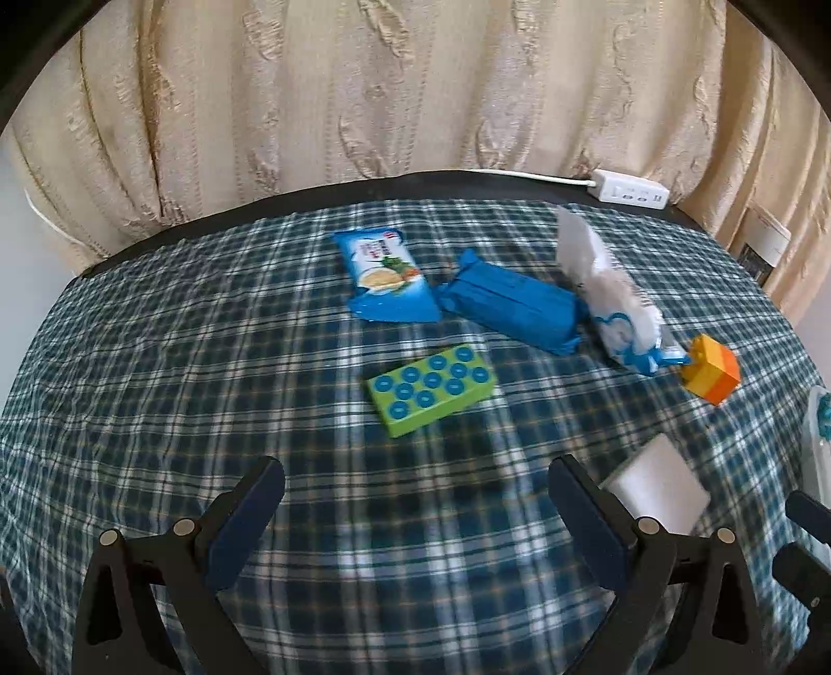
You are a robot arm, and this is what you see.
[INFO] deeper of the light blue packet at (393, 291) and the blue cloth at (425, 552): the light blue packet
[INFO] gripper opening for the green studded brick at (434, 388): 32 mm
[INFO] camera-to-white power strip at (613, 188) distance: 357 mm
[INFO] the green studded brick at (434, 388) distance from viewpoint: 157 mm
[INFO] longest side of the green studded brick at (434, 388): 61 mm
